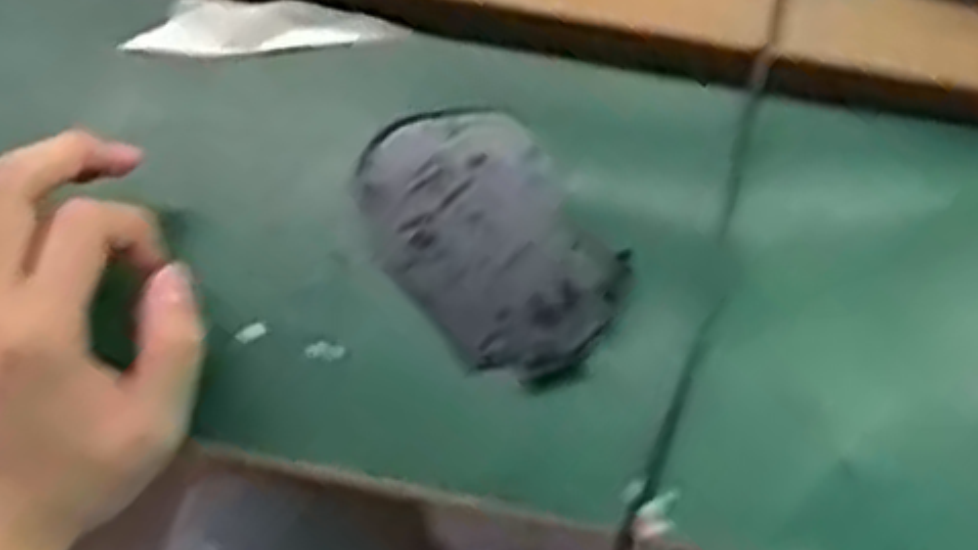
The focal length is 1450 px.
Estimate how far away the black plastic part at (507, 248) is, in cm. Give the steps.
Edges: (389, 125), (583, 363)
Physical size: about 11.6 cm
Apparent size = sqrt((583 - 389)^2 + (363 - 125)^2) = 307 px
Distance from the camera = focal length * physical size / apparent size = 1450 * 11.6 / 307 = 54.8 cm
